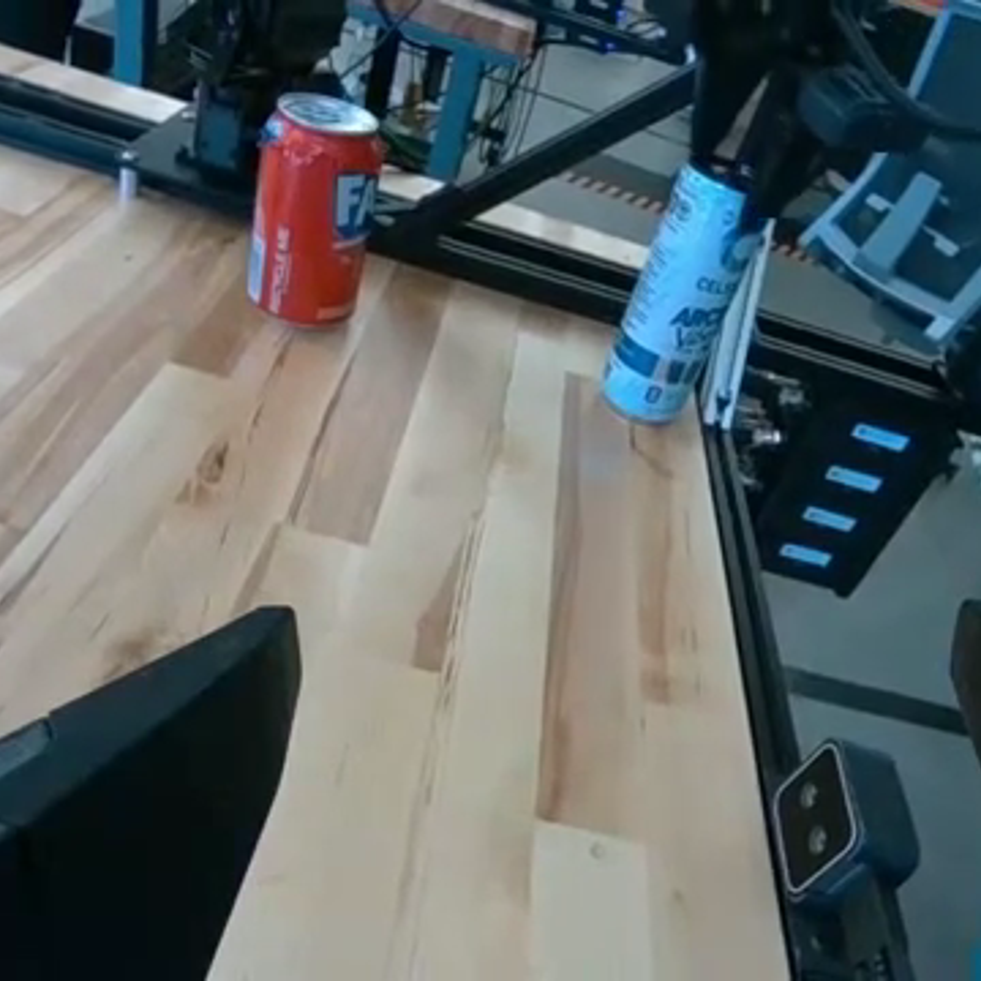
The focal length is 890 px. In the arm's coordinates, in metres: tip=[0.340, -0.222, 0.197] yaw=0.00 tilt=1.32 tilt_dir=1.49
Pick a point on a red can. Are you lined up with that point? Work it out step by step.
Red can: at (317, 208)
Spot straight below the gripper: below the image
Gap right in the image ~ -0.109 m
Gap up in the image ~ 0.415 m
Image right, in the arm's axes = (cos(yaw), sin(yaw)) = (cos(0.00), sin(0.00)) = (1.000, 0.000)
Image up, in the arm's axes = (-sin(yaw), cos(yaw)) = (0.000, 1.000)
Move = gap right * image right + gap up * image up = -0.109 * (1.000, 0.000) + 0.415 * (0.000, 1.000) = (-0.109, 0.415) m
Goal = tip + move = (0.340, -0.222) + (-0.109, 0.415) = (0.231, 0.193) m
Length of the move = sqrt((-0.109)**2 + 0.415**2) = 0.429 m
Lined up (within 0.02 m)? 0.429 >= 0.02, so no
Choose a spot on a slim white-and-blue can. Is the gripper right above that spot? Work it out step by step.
Slim white-and-blue can: at (679, 287)
Spot straight below the gripper: below the image
Gap right in the image ~ 0.101 m
Gap up in the image ~ 0.417 m
Image right, in the arm's axes = (cos(yaw), sin(yaw)) = (cos(0.00), sin(0.00)) = (1.000, 0.000)
Image up, in the arm's axes = (-sin(yaw), cos(yaw)) = (0.000, 1.000)
Move = gap right * image right + gap up * image up = 0.101 * (1.000, 0.000) + 0.417 * (0.000, 1.000) = (0.101, 0.417) m
Goal = tip + move = (0.340, -0.222) + (0.101, 0.417) = (0.441, 0.195) m
Length of the move = sqrt(0.101**2 + 0.417**2) = 0.429 m
Lined up (within 0.02 m)? 0.429 >= 0.02, so no
